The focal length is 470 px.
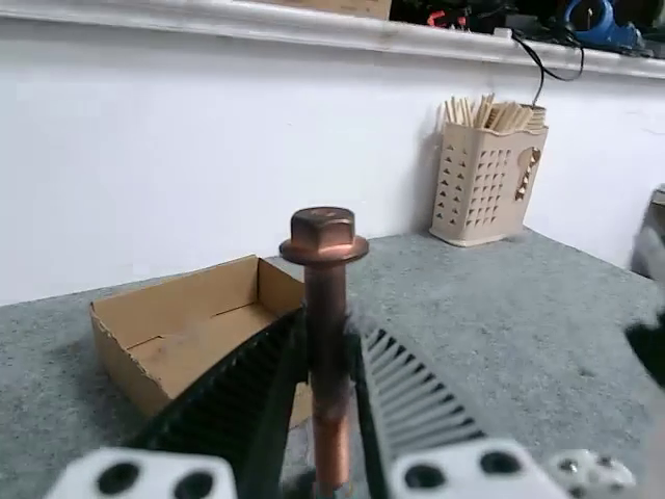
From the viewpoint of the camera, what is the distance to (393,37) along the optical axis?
0.568 m

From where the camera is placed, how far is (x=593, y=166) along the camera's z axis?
3.111ft

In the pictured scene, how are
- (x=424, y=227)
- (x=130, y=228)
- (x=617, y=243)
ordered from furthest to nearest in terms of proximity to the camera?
(x=617, y=243) → (x=424, y=227) → (x=130, y=228)

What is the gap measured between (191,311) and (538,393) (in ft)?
1.016

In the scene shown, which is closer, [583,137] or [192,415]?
[192,415]

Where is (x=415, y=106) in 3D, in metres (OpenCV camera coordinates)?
(0.113, -0.195, 0.648)

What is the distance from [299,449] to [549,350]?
28.4cm

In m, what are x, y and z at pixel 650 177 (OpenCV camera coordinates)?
(0.761, -0.168, 1.123)

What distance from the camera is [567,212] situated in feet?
3.103

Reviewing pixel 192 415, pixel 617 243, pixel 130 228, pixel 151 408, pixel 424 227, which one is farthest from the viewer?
pixel 617 243

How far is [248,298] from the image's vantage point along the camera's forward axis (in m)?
0.472

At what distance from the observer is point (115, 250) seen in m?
0.481

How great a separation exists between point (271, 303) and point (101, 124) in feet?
0.762

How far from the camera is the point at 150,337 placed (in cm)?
39.6

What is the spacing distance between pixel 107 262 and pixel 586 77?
0.822 m

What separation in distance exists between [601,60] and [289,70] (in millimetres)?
609

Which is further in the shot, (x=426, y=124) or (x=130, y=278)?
(x=426, y=124)

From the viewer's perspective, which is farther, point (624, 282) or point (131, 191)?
point (624, 282)

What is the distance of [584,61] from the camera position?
2.607 ft

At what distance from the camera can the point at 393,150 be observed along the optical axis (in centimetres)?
65.3

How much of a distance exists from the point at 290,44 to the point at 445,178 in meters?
0.323

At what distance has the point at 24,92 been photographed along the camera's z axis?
15.59 inches

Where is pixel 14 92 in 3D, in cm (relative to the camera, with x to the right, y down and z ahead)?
(-26.7, -13.0, 39.2)
